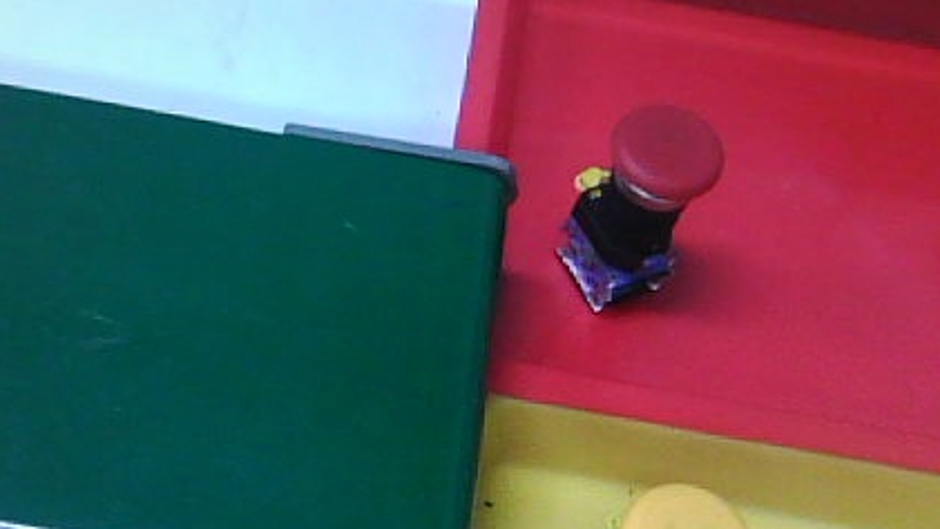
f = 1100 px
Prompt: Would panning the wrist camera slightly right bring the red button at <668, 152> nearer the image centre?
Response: yes

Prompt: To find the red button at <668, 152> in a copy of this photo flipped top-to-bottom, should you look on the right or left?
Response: right

